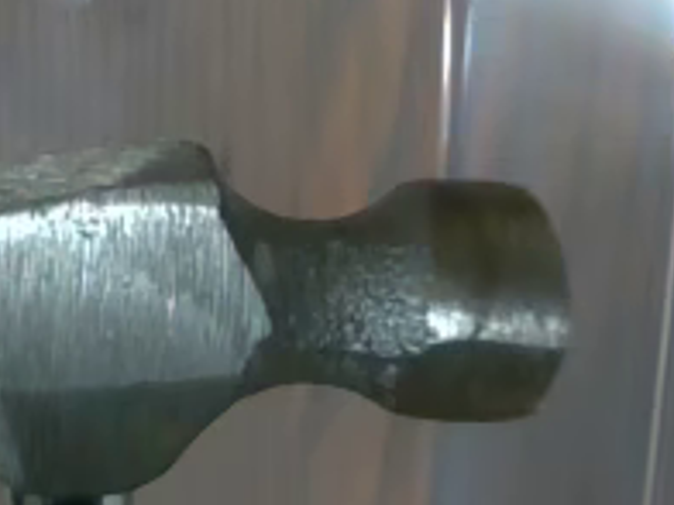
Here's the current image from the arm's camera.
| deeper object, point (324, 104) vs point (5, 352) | point (324, 104) |
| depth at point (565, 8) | 10.1 in |
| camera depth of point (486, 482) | 11.1 in |
